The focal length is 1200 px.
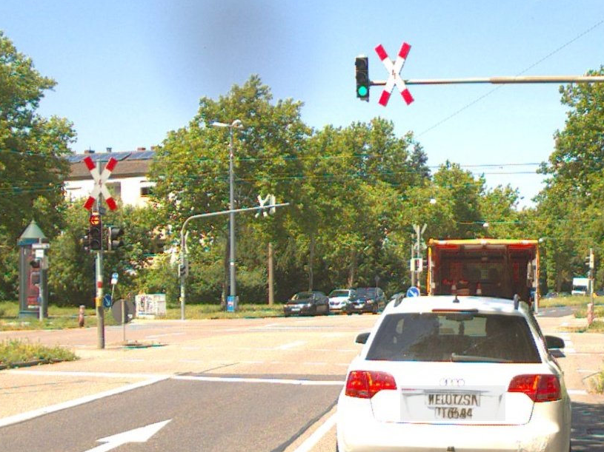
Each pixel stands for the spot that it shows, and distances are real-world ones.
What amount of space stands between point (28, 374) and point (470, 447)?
14925 mm

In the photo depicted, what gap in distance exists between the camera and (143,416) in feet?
47.6

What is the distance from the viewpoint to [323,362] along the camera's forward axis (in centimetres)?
2373

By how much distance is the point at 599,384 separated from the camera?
56.6 feet

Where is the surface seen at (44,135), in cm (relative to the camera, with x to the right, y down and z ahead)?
(-1479, -499, 7236)

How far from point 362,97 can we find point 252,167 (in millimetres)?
52779

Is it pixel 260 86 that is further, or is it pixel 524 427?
pixel 260 86

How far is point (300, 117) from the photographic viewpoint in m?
79.5

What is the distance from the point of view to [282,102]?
251 ft

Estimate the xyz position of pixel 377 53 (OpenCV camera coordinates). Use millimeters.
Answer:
(1613, -3472, 25453)

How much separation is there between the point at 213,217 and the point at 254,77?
936 centimetres

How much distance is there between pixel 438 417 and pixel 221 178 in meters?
72.6

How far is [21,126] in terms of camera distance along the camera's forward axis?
7152 cm

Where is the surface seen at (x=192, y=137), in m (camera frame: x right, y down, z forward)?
(-6.91, -5.35, 78.42)

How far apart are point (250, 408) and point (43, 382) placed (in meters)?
5.64

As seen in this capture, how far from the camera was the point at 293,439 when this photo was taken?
12.0 m

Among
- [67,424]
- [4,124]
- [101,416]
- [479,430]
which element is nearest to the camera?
[479,430]

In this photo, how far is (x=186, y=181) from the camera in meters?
73.5

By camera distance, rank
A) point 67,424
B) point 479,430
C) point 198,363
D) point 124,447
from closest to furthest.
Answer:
point 479,430 → point 124,447 → point 67,424 → point 198,363

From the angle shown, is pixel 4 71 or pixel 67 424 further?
pixel 4 71

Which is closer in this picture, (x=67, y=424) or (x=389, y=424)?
(x=389, y=424)

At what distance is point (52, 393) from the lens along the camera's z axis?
17.5 meters

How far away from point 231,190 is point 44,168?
12.2 metres
